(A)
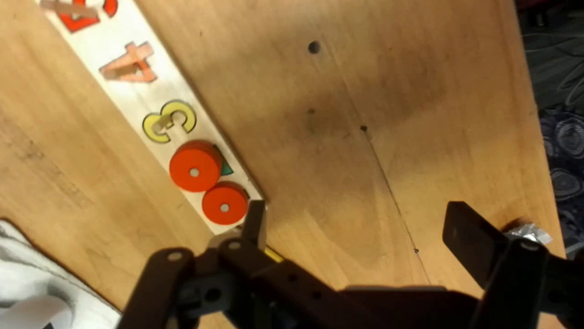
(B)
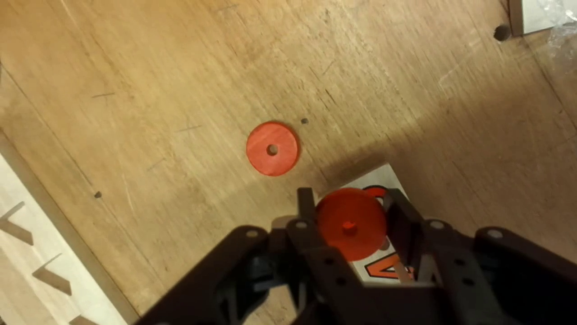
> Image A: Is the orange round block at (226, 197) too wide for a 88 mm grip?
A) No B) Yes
A
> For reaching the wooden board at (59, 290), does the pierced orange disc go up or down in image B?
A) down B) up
A
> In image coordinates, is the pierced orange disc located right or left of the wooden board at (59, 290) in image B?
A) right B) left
A
